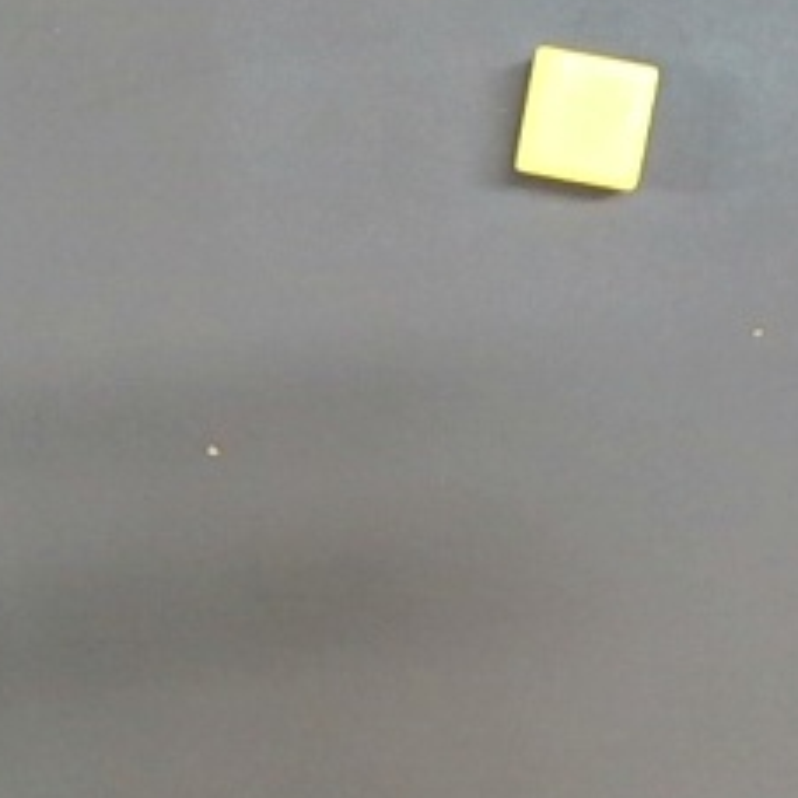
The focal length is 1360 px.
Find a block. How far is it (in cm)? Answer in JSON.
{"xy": [586, 117], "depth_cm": 53.7}
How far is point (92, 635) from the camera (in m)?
0.62
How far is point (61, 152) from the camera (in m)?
0.58
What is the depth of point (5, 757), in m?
0.63
